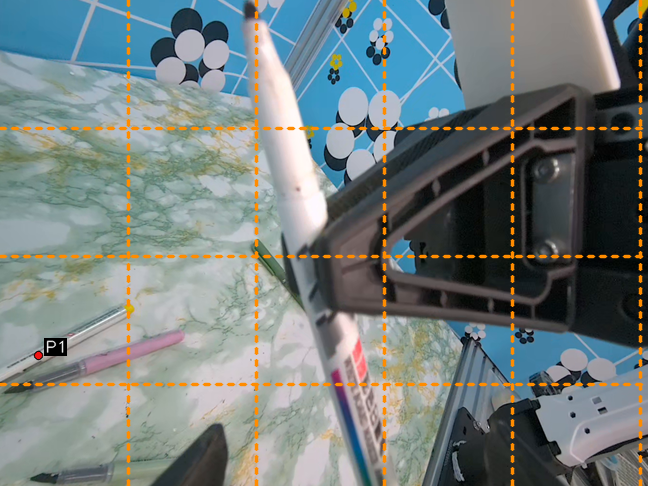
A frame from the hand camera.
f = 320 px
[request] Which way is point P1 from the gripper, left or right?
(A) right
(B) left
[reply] B
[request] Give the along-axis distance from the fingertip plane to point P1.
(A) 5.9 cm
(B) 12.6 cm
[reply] B
